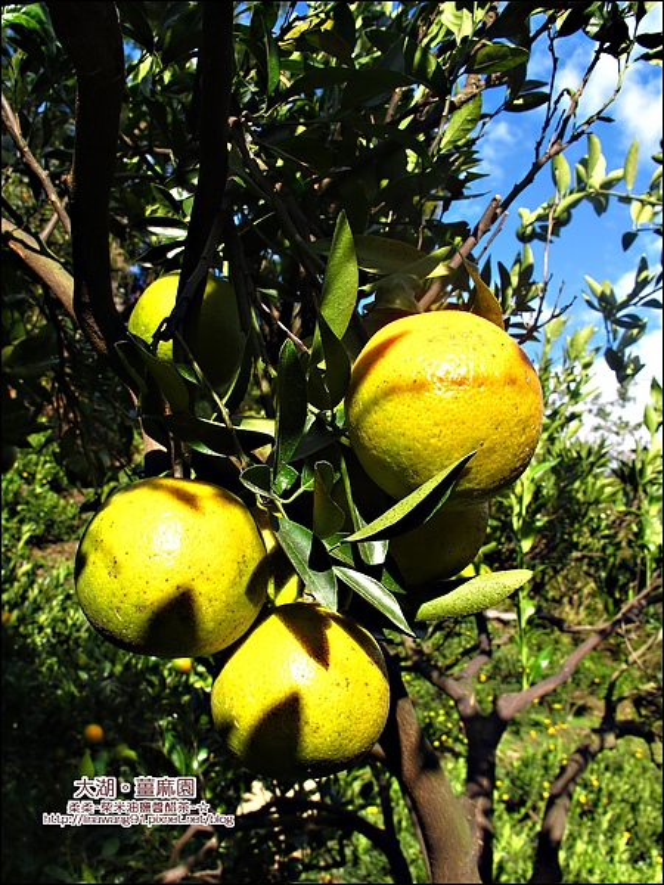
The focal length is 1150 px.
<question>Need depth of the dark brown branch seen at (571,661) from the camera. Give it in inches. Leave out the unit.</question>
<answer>46.5</answer>
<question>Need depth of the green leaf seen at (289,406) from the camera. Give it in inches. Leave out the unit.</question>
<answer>20.3</answer>
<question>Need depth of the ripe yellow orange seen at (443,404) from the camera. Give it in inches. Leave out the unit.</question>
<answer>20.1</answer>
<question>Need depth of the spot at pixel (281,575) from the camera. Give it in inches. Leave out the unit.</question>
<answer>23.2</answer>
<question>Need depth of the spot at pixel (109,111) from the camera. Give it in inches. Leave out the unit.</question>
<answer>19.5</answer>
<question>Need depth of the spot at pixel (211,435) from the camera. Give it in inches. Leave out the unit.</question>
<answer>21.2</answer>
